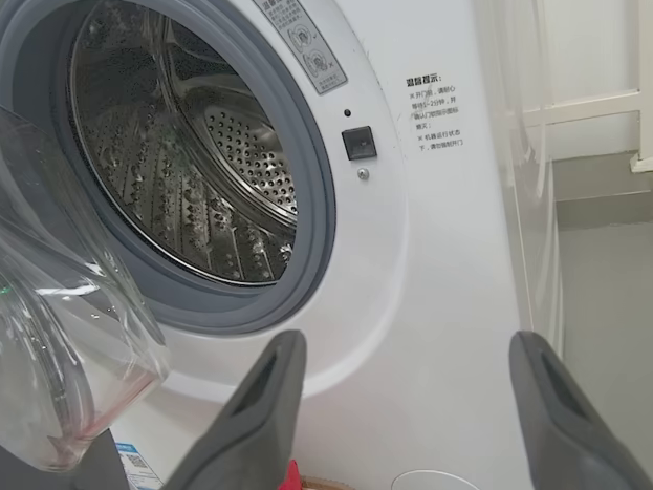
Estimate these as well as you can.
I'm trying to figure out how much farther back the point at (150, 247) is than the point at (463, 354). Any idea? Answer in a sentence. Along the optical axis, the point at (150, 247) lies beyond the point at (463, 354) by 18.7 centimetres.
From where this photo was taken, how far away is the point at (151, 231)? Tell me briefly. The point at (151, 231) is at a depth of 59.8 centimetres.
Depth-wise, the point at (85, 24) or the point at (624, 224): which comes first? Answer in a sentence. Comparing the point at (85, 24) and the point at (624, 224), the smaller distance from the camera belongs to the point at (85, 24).
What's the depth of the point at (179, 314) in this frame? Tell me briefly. The point at (179, 314) is at a depth of 51.5 centimetres.
